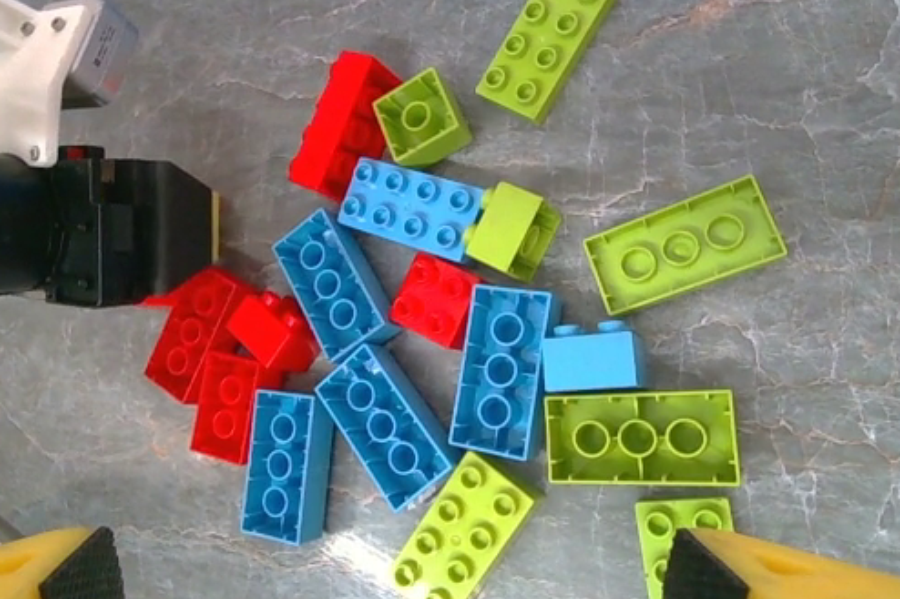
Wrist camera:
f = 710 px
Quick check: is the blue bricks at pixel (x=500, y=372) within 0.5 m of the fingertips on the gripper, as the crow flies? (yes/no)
yes
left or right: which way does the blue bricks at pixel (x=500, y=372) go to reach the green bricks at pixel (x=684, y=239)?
right
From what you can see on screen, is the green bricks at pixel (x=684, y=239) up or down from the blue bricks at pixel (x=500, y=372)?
up
